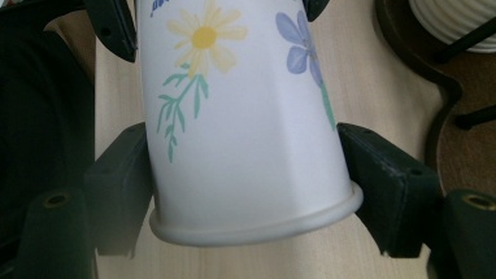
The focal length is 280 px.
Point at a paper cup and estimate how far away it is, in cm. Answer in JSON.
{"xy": [253, 184], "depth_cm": 5.4}
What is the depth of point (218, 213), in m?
0.06
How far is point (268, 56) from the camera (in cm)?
5.9
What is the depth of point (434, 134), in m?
0.15
